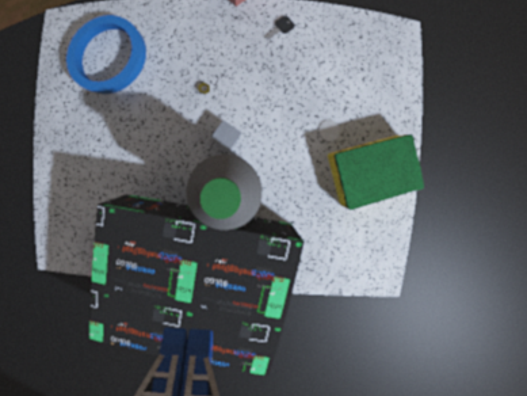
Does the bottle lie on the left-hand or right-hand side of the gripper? Right
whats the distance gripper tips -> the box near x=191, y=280 ~206 millimeters
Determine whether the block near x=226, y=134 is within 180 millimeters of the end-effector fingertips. No
